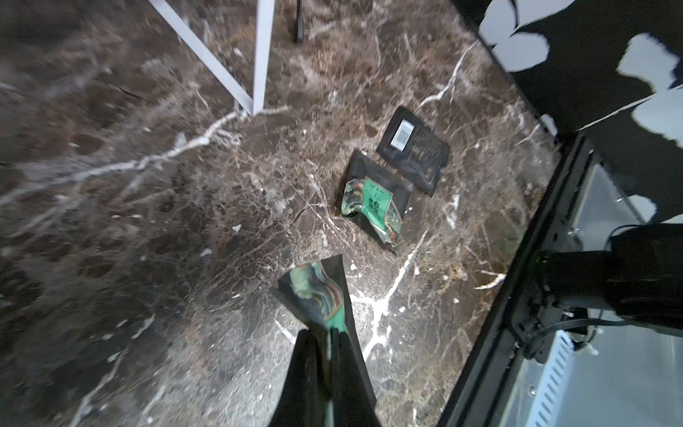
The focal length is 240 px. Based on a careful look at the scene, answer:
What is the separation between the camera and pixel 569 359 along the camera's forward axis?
0.311 metres

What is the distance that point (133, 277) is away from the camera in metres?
0.171

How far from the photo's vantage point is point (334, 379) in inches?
2.74

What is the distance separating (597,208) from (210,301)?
59.9 centimetres

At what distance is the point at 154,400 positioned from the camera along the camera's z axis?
16.1cm

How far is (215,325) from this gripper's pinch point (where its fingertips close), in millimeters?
131

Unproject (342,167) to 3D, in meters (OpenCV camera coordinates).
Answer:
(0.008, -0.040, 0.253)

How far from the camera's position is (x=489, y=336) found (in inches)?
10.85

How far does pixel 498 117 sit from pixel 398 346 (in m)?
0.352

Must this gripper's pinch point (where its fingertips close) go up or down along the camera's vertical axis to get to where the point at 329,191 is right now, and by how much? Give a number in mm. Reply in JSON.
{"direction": "up", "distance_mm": 65}

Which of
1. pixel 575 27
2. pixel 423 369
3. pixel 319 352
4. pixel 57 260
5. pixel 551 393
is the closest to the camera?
pixel 319 352

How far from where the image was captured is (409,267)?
0.257m

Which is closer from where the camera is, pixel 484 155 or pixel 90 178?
pixel 90 178

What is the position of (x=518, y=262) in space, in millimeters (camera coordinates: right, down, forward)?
(243, 68, 317)

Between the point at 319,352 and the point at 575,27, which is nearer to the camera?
the point at 319,352

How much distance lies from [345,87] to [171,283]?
247 millimetres

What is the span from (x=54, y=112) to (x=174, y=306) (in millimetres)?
158

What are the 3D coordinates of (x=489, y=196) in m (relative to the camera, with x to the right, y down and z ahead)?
(0.211, -0.013, 0.327)

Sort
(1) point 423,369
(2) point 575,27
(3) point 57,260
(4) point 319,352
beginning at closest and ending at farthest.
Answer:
(4) point 319,352
(3) point 57,260
(1) point 423,369
(2) point 575,27

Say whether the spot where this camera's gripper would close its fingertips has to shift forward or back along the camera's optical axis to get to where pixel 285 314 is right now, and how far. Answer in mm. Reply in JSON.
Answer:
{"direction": "forward", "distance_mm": 107}

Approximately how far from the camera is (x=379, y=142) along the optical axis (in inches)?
10.92

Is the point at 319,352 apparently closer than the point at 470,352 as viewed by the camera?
Yes

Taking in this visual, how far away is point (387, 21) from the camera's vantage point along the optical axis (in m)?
0.326

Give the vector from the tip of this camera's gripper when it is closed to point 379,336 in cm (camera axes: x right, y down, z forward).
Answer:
(4.2, 6.5, 13.3)

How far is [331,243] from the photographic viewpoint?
0.231 metres

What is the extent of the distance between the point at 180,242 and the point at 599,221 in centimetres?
61.1

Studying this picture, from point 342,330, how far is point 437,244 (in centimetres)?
21.7
